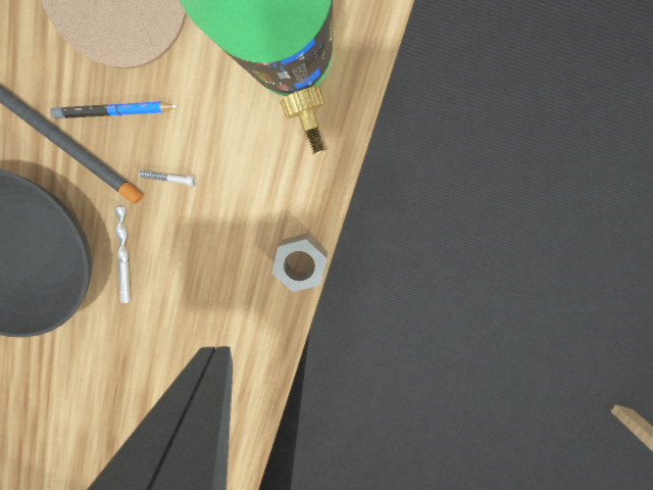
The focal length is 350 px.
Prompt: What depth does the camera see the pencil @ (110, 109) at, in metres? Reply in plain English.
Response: The estimated depth of the pencil @ (110, 109) from the camera is 0.25 metres.

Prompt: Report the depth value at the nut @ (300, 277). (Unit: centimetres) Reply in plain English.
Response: From where the picture was taken, the nut @ (300, 277) is about 28 centimetres away.

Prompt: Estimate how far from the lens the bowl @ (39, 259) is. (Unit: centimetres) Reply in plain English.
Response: Relative to the camera, the bowl @ (39, 259) sits at a depth of 29 centimetres.

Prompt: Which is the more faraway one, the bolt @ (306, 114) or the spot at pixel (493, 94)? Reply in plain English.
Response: Of the bolt @ (306, 114) and the spot at pixel (493, 94), the more distant from the viewpoint is the spot at pixel (493, 94).

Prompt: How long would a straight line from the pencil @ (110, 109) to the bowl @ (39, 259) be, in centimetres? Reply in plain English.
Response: The real-world distance between the pencil @ (110, 109) and the bowl @ (39, 259) is approximately 14 centimetres.

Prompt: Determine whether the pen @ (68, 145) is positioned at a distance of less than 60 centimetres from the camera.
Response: Yes

